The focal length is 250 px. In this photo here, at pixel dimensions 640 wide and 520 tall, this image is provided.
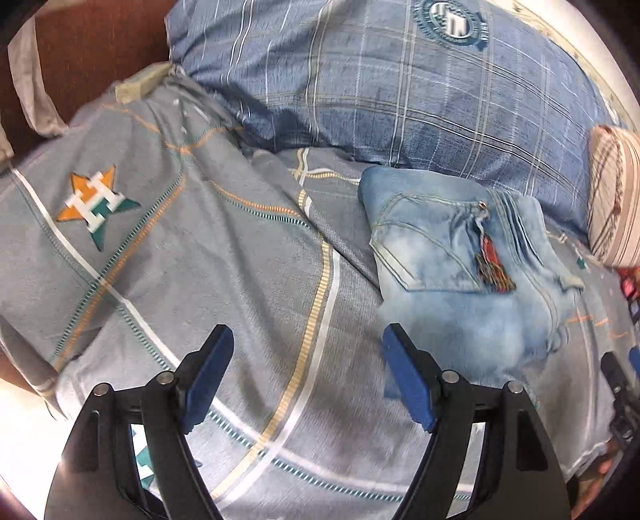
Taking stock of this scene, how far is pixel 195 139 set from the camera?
11.58 inches

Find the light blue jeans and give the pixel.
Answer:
[460, 272]

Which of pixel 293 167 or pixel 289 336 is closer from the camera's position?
pixel 289 336

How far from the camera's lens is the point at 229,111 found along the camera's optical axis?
1.242 ft

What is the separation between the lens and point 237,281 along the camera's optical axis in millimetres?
213

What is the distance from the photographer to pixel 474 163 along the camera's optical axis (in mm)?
372

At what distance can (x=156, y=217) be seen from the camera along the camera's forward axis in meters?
0.239

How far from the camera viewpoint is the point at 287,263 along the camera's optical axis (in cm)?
22.7

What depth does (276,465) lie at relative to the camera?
0.126 metres

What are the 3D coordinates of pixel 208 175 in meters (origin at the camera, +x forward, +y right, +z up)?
(0.281, -0.131, 0.112)

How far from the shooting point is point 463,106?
321 millimetres

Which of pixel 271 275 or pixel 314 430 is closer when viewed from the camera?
pixel 314 430

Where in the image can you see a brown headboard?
[88, 52]

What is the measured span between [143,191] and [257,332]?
22.0cm

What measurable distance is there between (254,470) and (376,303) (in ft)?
0.547

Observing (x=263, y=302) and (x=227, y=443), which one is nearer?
(x=227, y=443)

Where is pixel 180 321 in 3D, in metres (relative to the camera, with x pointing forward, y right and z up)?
(0.186, -0.112, -0.051)

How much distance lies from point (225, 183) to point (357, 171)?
7.86 inches

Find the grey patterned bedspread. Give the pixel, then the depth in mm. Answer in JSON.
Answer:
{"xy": [224, 256], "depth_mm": 228}

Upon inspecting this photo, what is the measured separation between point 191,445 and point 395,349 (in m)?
0.158
